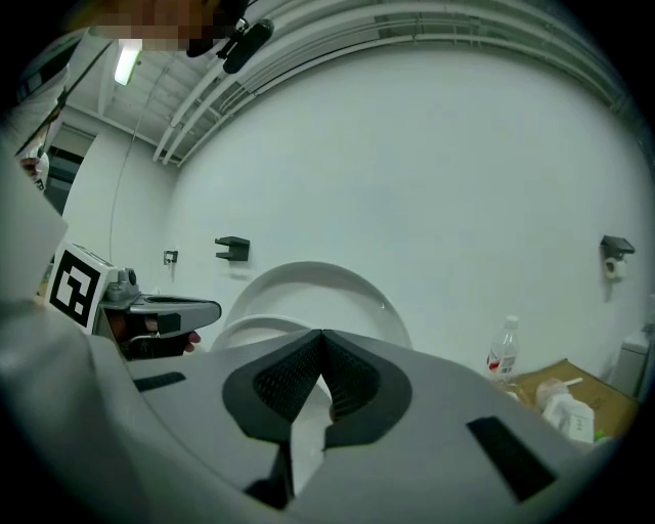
nearer to lens (the point at (187, 216) / the point at (333, 189)): point at (333, 189)
farther item, the point at (273, 221) vs the point at (184, 239): point at (184, 239)
estimated depth of the point at (341, 193) (centimeters): 51
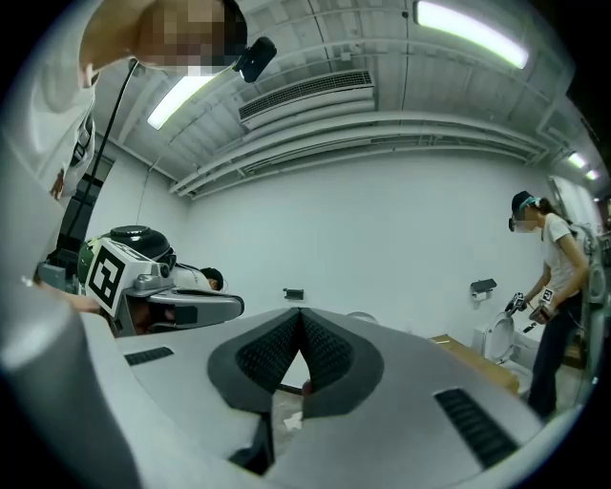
farther item, the point at (419, 246) vs the point at (385, 155): point at (385, 155)
estimated depth of the point at (371, 303) (centimeters): 106
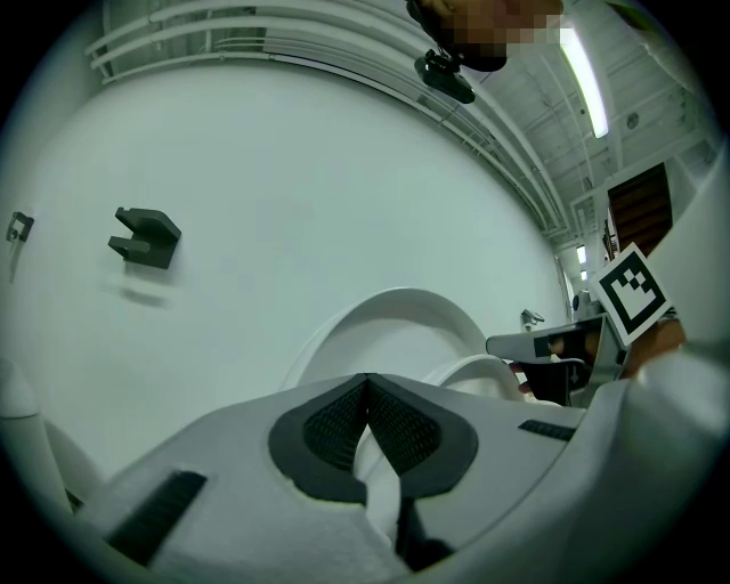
farther item, the point at (402, 238) vs the point at (489, 276): point at (489, 276)
estimated depth of the point at (266, 237) (centimeters): 37
